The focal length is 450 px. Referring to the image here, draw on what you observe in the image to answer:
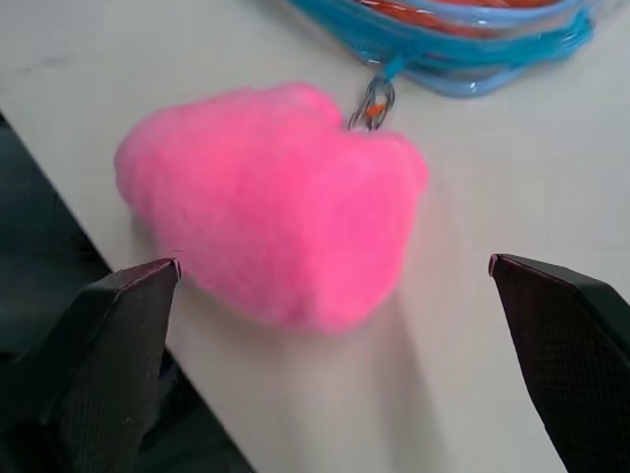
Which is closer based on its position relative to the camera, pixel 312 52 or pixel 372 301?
pixel 372 301

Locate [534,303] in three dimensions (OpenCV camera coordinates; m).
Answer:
(0.042, 0.013, 0.085)

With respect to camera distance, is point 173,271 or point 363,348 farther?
point 363,348

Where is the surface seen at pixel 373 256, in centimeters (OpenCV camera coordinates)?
(1.7, 0.6, 13.0)

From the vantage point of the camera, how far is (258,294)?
120 millimetres

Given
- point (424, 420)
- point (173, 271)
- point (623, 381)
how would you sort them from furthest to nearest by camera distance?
point (424, 420) > point (173, 271) > point (623, 381)

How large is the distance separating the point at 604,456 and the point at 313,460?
9.9 centimetres

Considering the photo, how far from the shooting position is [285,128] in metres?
0.122

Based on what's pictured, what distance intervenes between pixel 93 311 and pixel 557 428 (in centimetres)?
7.9

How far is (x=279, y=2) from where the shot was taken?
0.691 feet

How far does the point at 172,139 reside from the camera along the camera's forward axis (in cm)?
12.2

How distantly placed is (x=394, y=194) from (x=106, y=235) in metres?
0.102

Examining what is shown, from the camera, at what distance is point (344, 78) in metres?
0.187

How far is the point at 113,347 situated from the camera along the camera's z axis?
0.069 m

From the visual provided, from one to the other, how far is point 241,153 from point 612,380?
9.3cm

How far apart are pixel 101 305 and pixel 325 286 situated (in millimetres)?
59

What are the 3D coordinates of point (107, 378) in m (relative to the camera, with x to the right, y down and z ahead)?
(-0.031, 0.021, 0.067)

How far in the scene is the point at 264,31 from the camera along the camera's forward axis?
20.5cm

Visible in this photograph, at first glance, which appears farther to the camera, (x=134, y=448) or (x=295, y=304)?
(x=295, y=304)

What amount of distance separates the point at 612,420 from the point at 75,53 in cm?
24.5

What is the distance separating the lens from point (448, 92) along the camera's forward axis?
18.7 cm

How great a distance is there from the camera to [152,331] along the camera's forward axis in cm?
8.7

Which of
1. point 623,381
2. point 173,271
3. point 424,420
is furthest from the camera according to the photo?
point 424,420
